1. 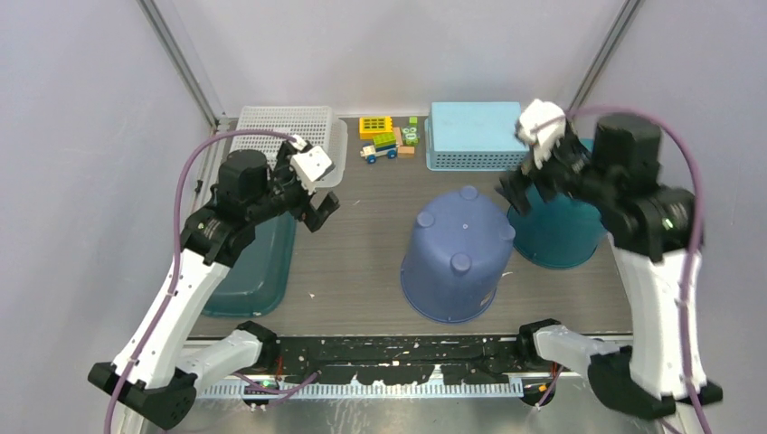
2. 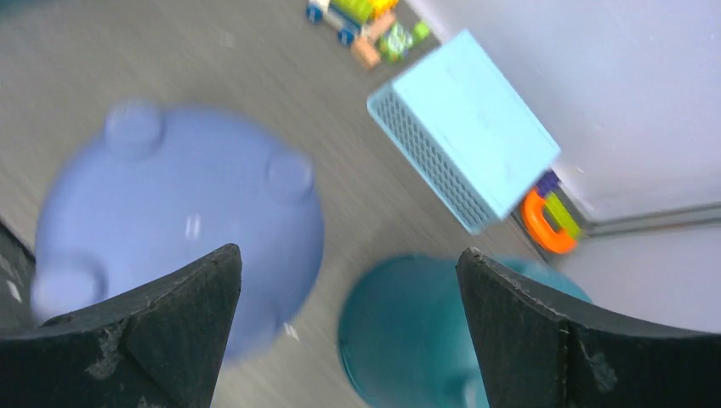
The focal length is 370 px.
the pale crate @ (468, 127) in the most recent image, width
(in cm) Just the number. 25.8
